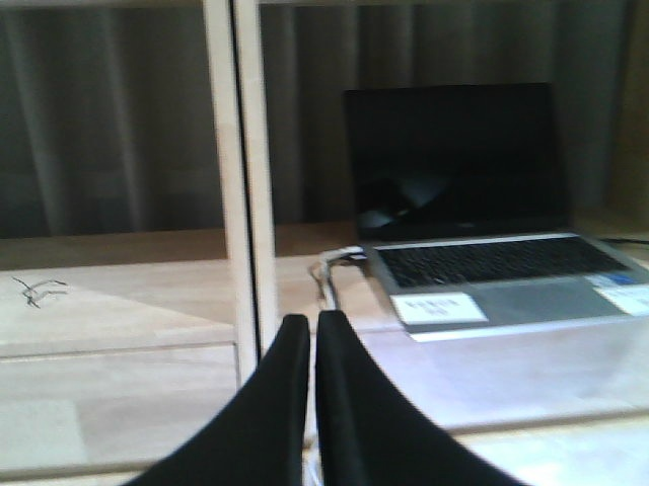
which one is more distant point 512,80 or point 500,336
Point 512,80.
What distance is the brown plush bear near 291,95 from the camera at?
No brown plush bear in view.
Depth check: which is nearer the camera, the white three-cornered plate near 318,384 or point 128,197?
No white three-cornered plate visible.
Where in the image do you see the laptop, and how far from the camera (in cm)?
487,274, 56.6 centimeters
